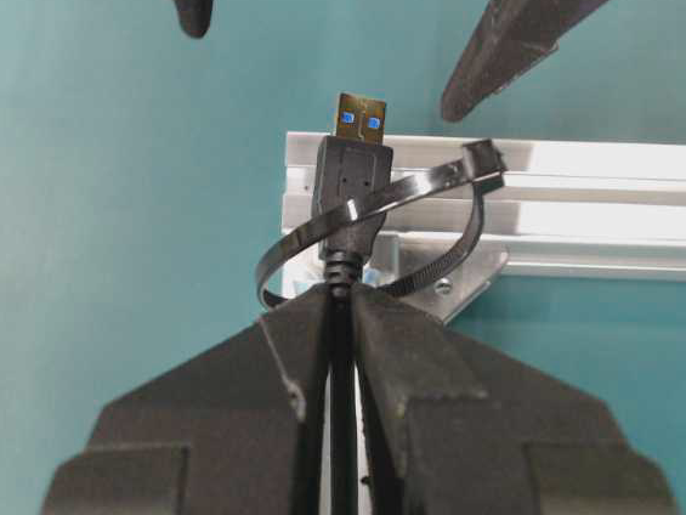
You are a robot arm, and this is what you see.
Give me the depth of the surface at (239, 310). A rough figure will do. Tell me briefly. The surface at (239, 310) is at a depth of 22cm.
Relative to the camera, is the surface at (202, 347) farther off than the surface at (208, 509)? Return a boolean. True
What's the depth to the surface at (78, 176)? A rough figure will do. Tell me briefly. In camera coordinates, the surface at (78, 176) has a depth of 24cm.
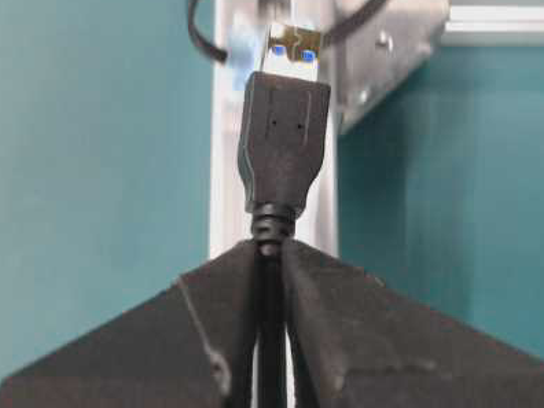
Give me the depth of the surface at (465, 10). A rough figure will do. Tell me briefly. The surface at (465, 10) is at a depth of 23cm.
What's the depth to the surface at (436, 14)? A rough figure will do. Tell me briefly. In camera coordinates, the surface at (436, 14) has a depth of 22cm.
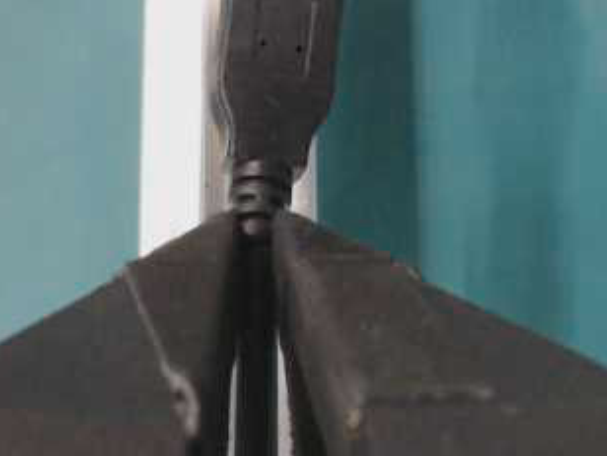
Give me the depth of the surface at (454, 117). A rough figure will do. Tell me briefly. The surface at (454, 117) is at a depth of 25cm.
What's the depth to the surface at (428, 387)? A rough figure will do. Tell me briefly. In camera coordinates, the surface at (428, 387) has a depth of 9cm.
